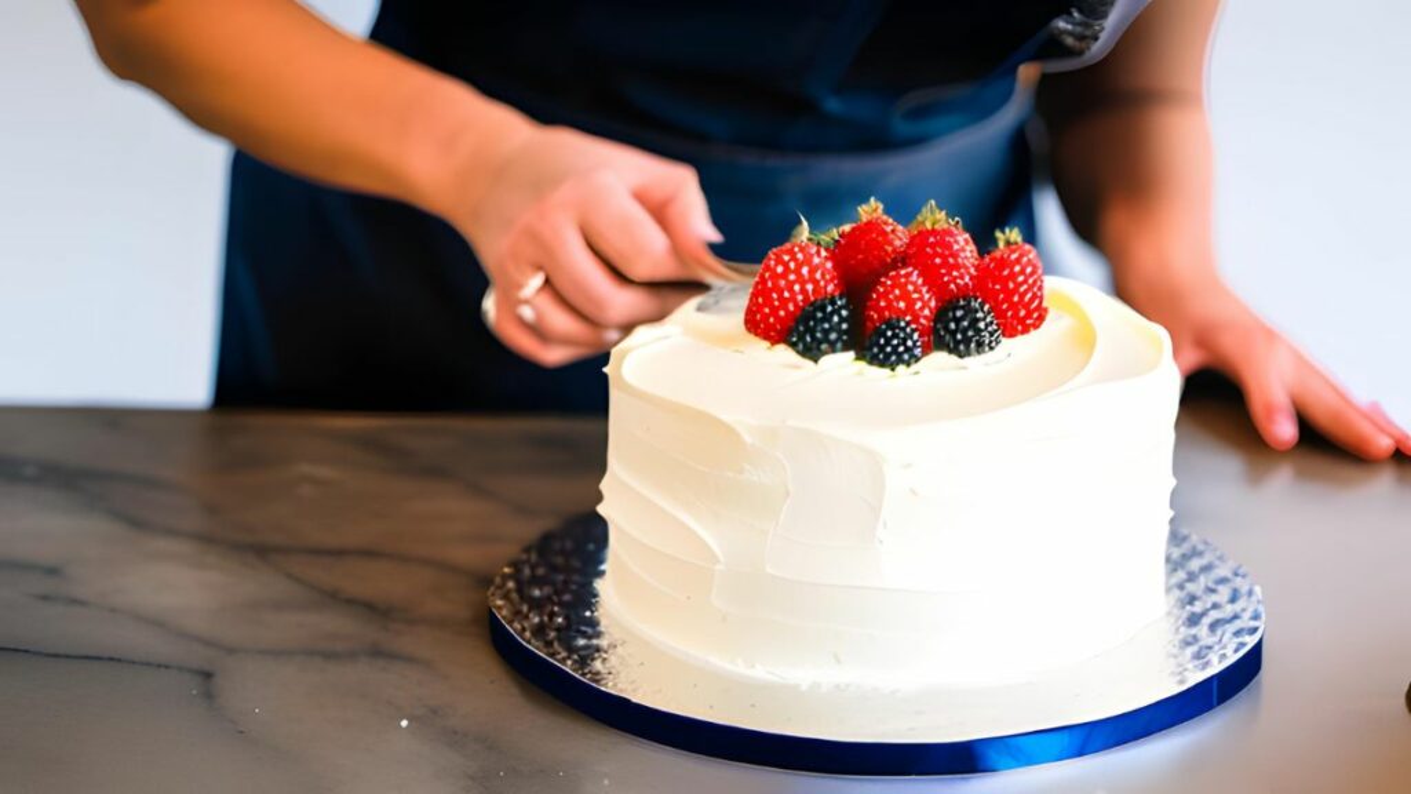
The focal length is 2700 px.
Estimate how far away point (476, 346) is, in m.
1.292
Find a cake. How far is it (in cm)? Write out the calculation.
Pixel: (892, 470)
Edge pixels: (604, 492), (1171, 450)
Apparent size = sqrt((1171 - 604)^2 + (492 - 450)^2) = 569 px
Actual size: about 18.4 cm
Distance = focal length * actual size / apparent size = 2700 * 18.4 / 569 = 87.3 cm
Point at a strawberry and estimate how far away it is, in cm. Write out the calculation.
Pixel: (788, 287)
Edge pixels: (754, 334), (819, 246)
Apparent size = sqrt((819 - 754)^2 + (334 - 246)^2) = 109 px
Actual size: about 3.7 cm
Distance = focal length * actual size / apparent size = 2700 * 3.7 / 109 = 91.7 cm
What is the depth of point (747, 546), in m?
0.869
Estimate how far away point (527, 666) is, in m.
0.894
